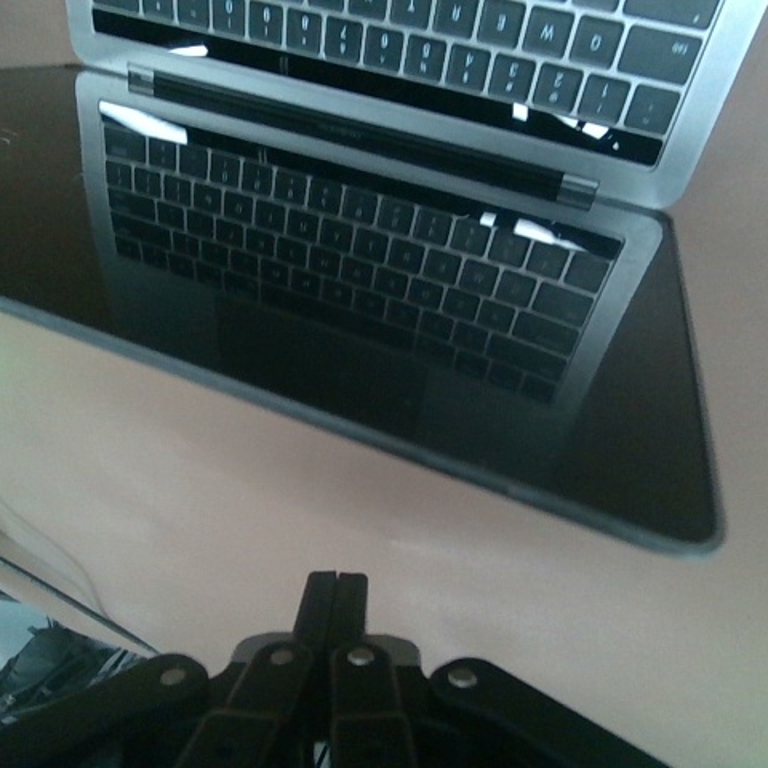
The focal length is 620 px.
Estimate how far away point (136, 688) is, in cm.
10.5
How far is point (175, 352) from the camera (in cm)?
13.3
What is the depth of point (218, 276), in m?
0.166
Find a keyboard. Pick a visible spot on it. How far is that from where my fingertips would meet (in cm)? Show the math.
Where the fingertips would meet: pixel (340, 611), depth ≈ 16.4 cm
Keyboard: pixel (439, 279), depth ≈ 18.2 cm
Ahead = object depth − fingertip depth = 18.2 − 16.4 = 1.8 cm
Right of the fingertips ≈ 2.8 cm
Down from the fingertips ≈ -9.1 cm
Total distance = √(ahead² + right² + down²) = √(1.8² + 2.8² + (-9.1)²) = 9.7 cm
